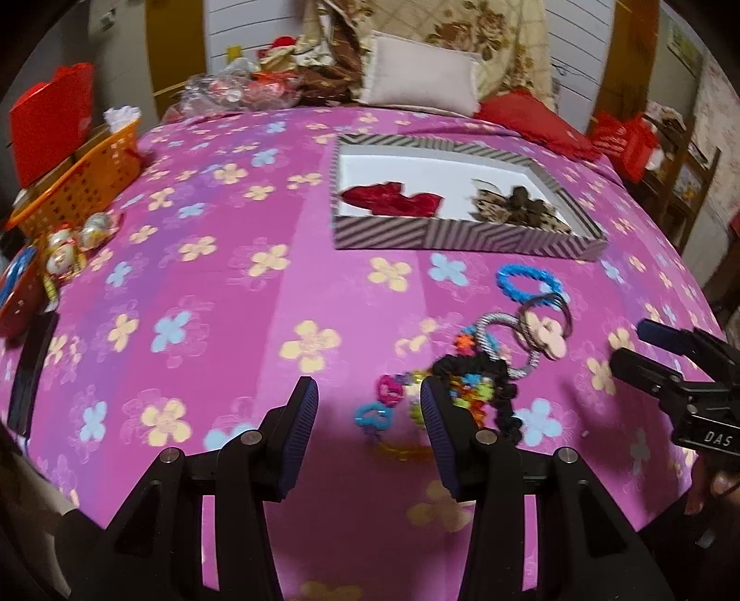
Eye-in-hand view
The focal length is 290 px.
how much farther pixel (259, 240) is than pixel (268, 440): 7.1 in
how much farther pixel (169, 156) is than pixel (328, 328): 8.5 in
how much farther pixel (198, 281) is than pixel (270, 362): 1.6 in
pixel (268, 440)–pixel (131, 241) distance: 13.7 in
